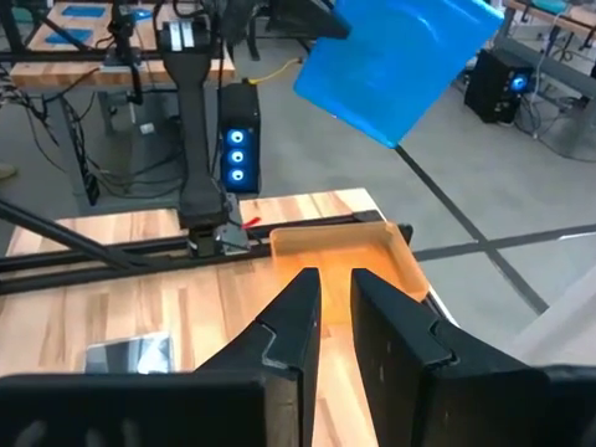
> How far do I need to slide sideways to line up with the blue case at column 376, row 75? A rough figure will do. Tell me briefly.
63 millimeters to the right or so.
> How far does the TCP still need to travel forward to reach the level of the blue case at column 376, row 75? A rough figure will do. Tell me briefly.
About 344 millimeters, forward only.
